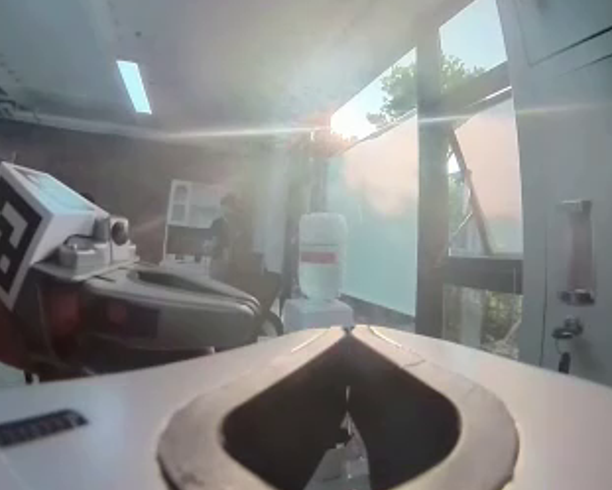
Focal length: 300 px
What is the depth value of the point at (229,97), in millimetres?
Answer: 3318 millimetres.
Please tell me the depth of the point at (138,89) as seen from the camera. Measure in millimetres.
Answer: 2641 millimetres.
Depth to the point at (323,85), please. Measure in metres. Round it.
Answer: 2.53 metres.
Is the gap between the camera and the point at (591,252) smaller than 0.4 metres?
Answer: Yes.
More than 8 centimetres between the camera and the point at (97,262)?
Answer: Yes.
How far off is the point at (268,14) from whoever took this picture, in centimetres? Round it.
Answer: 191 centimetres.
